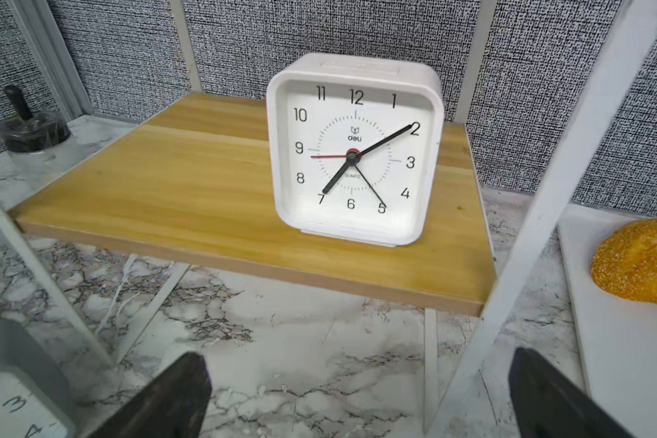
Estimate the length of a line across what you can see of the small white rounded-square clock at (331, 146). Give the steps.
True span ≈ 8.4 cm
Edges: (269, 139), (436, 158)
Apparent span = sqrt((436 - 269)^2 + (158 - 139)^2) = 168 px
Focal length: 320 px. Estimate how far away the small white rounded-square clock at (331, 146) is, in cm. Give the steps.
Distance from the camera = focal length * true span / apparent span = 320 * 8.4 / 168 = 16.0 cm
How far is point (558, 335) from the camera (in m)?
0.330
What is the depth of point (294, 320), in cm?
33.3
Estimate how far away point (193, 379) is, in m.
0.089
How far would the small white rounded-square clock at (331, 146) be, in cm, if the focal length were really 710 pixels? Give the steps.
Distance from the camera = focal length * true span / apparent span = 710 * 8.4 / 168 = 35.5 cm
